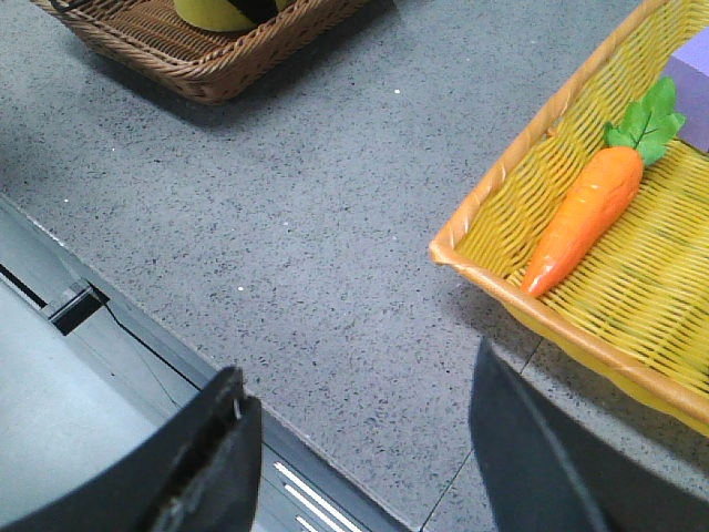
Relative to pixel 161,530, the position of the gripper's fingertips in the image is higher.
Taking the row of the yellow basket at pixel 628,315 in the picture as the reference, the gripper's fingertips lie below it.
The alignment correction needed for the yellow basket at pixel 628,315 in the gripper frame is 16.9 centimetres right and 8.6 centimetres down.
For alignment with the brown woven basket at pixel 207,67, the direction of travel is left.
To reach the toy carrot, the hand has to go right.
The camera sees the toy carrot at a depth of 36.1 centimetres.
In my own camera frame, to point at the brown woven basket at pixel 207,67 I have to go up.
